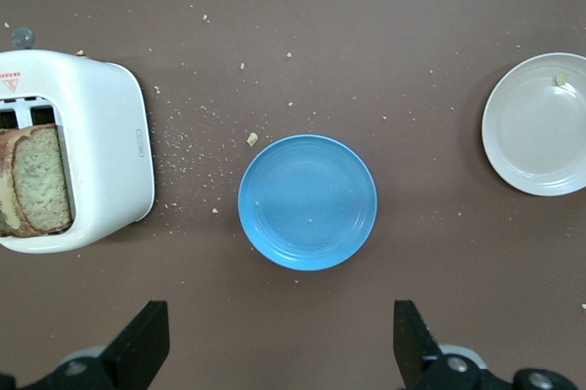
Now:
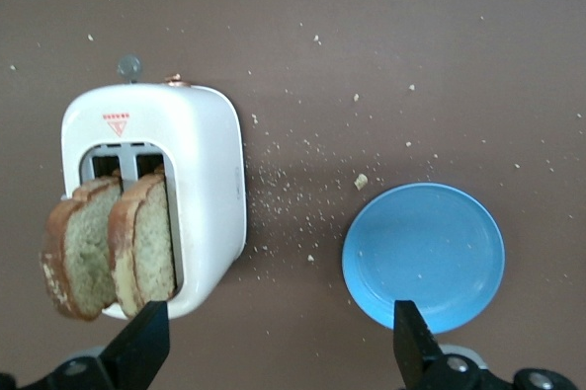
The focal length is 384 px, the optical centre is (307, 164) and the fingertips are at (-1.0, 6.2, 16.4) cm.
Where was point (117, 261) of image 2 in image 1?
out of view
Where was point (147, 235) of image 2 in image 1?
[33, 167]
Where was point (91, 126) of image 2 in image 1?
out of view
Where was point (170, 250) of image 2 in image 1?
[64, 188]
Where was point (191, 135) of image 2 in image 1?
[75, 88]
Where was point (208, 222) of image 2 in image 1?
[96, 163]
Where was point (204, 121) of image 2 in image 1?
[90, 79]
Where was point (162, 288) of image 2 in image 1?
[52, 215]
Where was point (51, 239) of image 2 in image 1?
out of view
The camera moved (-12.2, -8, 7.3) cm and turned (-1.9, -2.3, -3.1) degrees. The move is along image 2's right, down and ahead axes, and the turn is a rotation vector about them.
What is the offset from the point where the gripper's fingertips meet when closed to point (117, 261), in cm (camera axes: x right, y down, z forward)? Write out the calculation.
Match in image 1: out of view, so can't triangulate
Depth ≈ 27.0 cm
Right of the camera ≈ -13.5 cm
Down from the camera ≈ 6.9 cm
Offset = (right, down, depth) − fingertips = (-13.5, 6.9, 27.0) − (-1.0, 6.2, 16.4) = (-12.5, 0.7, 10.6) cm
Is that point where the fingertips would close? no
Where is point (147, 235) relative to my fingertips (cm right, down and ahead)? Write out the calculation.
Match in image 1: (33, 167)
Lens distortion: small
Corrected for the turn = (33, 167) rotated by (1.9, 2.3, 3.1) degrees = (56, 140)
Shift in y = 140 − 235 = -95 px
Pixels from centre = 140 − 164 = -24 px
Depth = (focal length × move down − pixels from centre × move ahead) / shift = (384 × (-8) − (-24) × 7.3) / (-95) = (-3072 − (-175.2)) / (-95) = -2896.8 / (-95) = 30.5 cm
Right of the camera = (x − centre x) × depth / focal length = (147 − 307) × 30.5 / 384 = -12.7 cm
Down from the camera = (y − centre y) × depth / focal length = (235 − 164) × 30.5 / 384 = 5.6 cm
Offset = (right, down, depth) − fingertips = (-12.7, 5.6, 30.5) − (-1.0, 6.2, 16.4) = (-11.7, -0.6, 14.1) cm
Is that point where the fingertips would close? no
